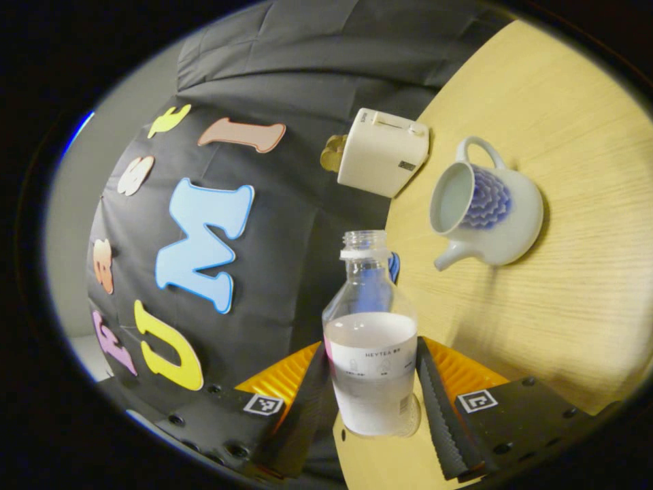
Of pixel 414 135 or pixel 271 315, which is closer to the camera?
pixel 414 135

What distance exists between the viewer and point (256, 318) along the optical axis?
0.52 m

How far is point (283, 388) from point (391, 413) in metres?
0.08

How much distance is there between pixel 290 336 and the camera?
50.9 centimetres

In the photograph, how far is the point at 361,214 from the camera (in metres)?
0.56

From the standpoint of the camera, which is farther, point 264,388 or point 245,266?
point 245,266

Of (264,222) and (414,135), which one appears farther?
(264,222)

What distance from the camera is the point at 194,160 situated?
0.58 metres

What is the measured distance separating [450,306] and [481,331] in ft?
0.19

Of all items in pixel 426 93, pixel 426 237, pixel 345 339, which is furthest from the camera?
pixel 426 93

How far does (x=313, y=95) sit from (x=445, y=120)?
445 millimetres

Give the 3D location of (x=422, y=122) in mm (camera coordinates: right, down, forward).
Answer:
(220, -348, 419)

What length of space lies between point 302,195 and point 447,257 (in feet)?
1.58

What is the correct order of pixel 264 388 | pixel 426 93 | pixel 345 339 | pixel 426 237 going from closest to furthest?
pixel 264 388, pixel 345 339, pixel 426 237, pixel 426 93

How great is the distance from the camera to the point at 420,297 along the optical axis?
0.840 feet

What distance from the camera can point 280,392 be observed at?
7.7cm

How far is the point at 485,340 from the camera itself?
0.387 ft

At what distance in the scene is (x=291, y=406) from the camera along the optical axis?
6.5cm

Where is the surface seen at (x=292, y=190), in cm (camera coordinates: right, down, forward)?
(-9.3, -16.1, 55.5)

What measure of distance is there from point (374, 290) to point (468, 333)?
0.11 meters

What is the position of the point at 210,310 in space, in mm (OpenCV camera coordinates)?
(-328, 197, 515)

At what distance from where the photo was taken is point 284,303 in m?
0.52

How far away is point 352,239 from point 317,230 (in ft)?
1.41
